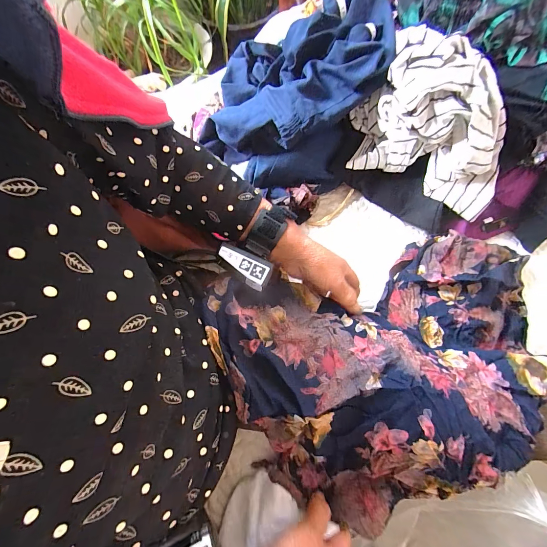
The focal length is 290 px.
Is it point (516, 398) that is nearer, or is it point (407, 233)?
point (516, 398)

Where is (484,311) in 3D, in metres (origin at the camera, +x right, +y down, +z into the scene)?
(0.312, 0.057, 0.430)

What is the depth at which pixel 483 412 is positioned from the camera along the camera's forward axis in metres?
0.309

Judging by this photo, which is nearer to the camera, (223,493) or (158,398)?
(158,398)

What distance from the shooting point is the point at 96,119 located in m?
0.196

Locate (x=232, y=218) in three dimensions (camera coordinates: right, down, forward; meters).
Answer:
(-0.047, -0.063, 0.337)

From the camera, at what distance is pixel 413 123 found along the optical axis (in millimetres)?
395

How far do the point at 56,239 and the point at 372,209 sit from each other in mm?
489

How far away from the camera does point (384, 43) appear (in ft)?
1.274

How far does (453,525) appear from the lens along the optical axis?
419 millimetres

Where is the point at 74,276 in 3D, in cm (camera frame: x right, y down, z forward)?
(-11.7, 0.2, 17.1)

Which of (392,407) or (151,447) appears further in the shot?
(392,407)

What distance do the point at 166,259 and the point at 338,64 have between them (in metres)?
0.350

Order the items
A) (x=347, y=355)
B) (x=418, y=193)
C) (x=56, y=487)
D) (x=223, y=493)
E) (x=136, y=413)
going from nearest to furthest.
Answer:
1. (x=56, y=487)
2. (x=136, y=413)
3. (x=347, y=355)
4. (x=223, y=493)
5. (x=418, y=193)

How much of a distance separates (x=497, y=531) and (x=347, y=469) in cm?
25.9

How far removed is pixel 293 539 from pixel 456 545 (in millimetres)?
291

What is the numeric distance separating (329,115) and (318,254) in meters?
0.207

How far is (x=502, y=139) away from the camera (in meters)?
0.413

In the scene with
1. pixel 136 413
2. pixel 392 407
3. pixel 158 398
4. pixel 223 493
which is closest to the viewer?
pixel 136 413

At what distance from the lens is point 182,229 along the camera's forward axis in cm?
44.2

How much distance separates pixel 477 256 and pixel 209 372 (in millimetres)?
425

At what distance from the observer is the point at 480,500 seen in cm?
36.4

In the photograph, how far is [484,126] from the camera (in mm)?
378
